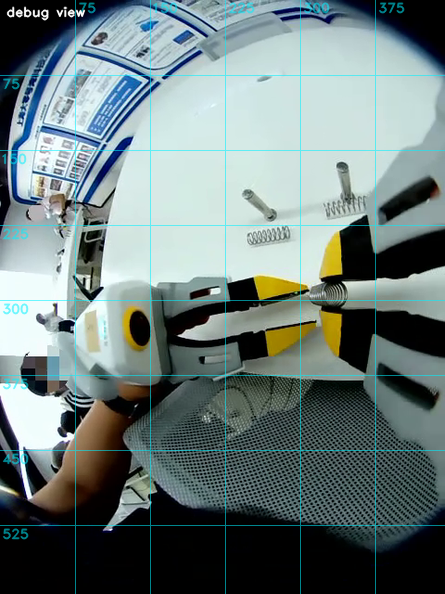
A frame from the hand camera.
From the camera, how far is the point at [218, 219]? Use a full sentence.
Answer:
In this image, the depth of the point at [218, 219] is roughly 10.8 inches.
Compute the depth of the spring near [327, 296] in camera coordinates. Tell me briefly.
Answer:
The spring near [327, 296] sits 4.5 inches from the camera.
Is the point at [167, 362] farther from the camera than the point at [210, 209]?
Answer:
nope
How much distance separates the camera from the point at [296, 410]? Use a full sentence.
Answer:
The range from the camera to the point at [296, 410] is 7.1 inches.
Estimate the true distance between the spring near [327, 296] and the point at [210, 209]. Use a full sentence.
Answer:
As the crow flies, the spring near [327, 296] to the point at [210, 209] is 9.4 inches.
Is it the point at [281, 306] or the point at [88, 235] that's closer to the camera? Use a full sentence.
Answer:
The point at [281, 306] and the point at [88, 235] differ in depth, and the closer of them is the point at [281, 306].
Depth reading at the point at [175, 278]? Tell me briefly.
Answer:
The depth of the point at [175, 278] is 12.8 inches.
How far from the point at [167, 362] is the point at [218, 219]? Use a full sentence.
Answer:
The direct distance between the point at [218, 219] and the point at [167, 362] works out to 8.4 inches.
